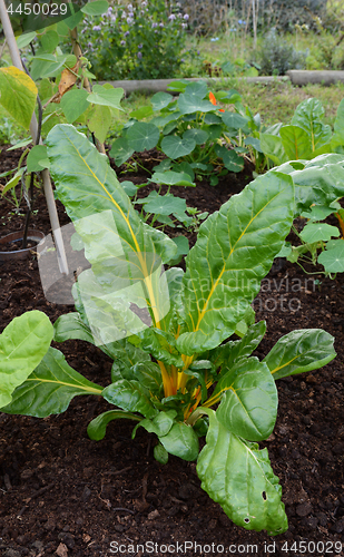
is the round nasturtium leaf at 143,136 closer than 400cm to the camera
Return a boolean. True
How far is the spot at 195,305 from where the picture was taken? I'd estimate 90.9cm.
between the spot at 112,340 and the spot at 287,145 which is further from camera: I think the spot at 287,145.
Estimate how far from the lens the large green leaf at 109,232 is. Around 88.6cm.
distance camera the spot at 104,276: It's roughly 90.3cm from the lens.
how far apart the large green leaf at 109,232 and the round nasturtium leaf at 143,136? Close to 77.5cm.
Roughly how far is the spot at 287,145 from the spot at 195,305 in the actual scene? 64.2cm or so.
